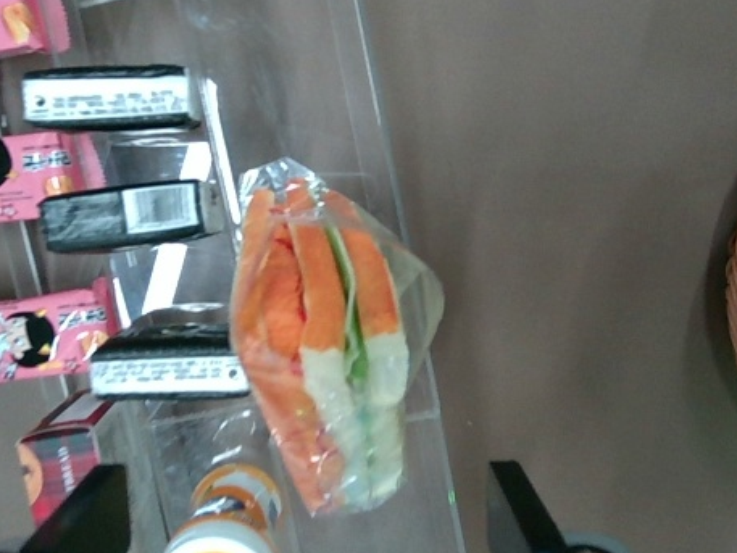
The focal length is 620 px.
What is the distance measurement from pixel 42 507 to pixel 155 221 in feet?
0.56

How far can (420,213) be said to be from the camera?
42.8 cm

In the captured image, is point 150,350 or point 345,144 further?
point 345,144

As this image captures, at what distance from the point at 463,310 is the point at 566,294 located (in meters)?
0.07

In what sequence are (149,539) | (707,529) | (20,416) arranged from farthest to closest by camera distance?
(707,529) → (20,416) → (149,539)

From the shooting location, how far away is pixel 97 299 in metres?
0.36

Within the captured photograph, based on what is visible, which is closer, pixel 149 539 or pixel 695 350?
pixel 149 539

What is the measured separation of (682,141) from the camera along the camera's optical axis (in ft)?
1.41

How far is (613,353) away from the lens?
448 mm

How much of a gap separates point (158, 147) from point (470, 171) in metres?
0.21

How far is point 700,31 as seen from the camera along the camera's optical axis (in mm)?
420

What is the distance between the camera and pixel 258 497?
32.1 cm

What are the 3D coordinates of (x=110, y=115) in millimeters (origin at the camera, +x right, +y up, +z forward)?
(-115, 72, 270)

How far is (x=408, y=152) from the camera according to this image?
422mm

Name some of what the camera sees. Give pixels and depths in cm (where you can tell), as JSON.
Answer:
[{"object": "clear acrylic stepped stand", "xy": [297, 110]}, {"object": "sandwich", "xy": [321, 360], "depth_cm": 17.9}]

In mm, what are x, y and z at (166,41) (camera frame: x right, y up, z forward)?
(-133, 156, 401)

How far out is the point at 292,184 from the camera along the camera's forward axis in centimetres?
26.3

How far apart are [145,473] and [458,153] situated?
29.2cm
